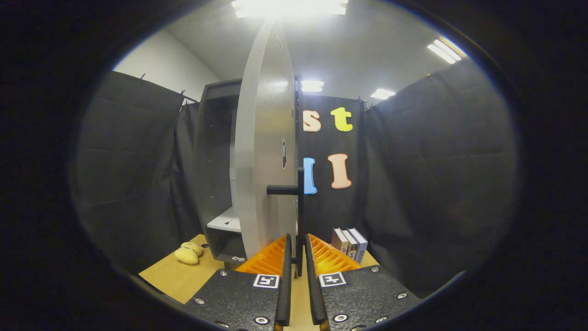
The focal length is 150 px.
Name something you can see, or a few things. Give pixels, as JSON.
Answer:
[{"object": "yellow soft toy", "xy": [189, 252]}, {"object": "white shelf", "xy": [226, 222]}, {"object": "wooden table", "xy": [179, 275]}, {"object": "grey cabinet door", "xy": [266, 151]}]

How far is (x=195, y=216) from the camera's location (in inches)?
32.97
